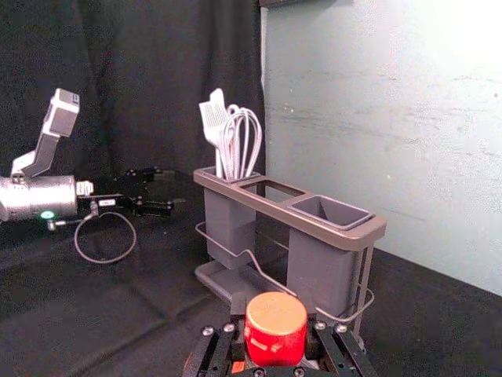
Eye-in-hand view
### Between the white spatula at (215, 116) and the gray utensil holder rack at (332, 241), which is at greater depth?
The white spatula

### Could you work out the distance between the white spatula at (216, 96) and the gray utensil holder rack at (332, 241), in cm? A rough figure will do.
25 cm

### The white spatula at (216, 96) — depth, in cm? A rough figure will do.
40 cm

